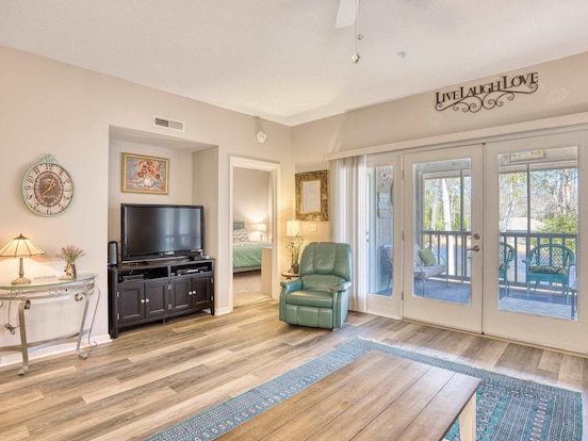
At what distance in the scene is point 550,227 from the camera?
10.7 ft

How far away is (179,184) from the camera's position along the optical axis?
513cm

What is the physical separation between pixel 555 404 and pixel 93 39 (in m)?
4.77

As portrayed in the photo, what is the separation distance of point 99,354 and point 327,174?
3.59 m

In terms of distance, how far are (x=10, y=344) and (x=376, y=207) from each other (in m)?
4.25

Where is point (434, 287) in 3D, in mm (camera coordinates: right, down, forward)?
(1738, 823, 4059)

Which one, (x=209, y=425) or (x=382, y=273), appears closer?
(x=209, y=425)

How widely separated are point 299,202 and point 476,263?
9.13 ft

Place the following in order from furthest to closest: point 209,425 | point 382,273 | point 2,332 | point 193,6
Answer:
point 382,273 → point 2,332 → point 193,6 → point 209,425

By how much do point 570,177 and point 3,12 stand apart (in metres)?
5.13

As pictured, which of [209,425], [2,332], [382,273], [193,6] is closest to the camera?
[209,425]

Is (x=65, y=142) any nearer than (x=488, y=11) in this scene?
No

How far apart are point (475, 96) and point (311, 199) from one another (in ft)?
8.66

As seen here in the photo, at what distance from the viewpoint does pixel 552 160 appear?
324 cm

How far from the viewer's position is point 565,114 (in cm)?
310

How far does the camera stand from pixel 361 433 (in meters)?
1.40

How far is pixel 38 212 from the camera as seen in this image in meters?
3.42

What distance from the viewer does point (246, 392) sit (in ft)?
8.54

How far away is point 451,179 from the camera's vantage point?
3.92 metres

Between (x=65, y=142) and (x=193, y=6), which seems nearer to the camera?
(x=193, y=6)

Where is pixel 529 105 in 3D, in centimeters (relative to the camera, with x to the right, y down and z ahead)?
(243, -118, 332)

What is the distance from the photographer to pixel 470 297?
3766 millimetres

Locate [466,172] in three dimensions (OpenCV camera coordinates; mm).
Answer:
(2012, -566, 3807)
